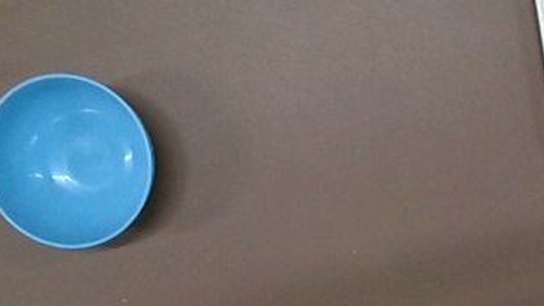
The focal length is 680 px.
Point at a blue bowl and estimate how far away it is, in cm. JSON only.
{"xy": [65, 150], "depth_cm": 55.5}
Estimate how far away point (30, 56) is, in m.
0.554
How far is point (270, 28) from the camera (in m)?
0.549
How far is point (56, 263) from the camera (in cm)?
58.3
